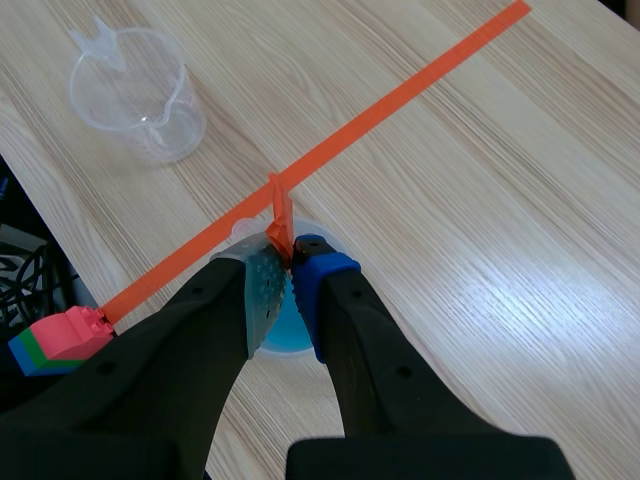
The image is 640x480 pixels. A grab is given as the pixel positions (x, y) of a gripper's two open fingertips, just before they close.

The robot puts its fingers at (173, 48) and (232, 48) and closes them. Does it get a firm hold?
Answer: No

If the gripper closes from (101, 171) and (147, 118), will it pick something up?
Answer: Yes

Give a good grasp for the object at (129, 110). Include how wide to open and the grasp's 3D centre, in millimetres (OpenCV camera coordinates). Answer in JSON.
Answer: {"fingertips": [[162, 98], [218, 114]], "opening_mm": 52, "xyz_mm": [-115, -111, 328]}

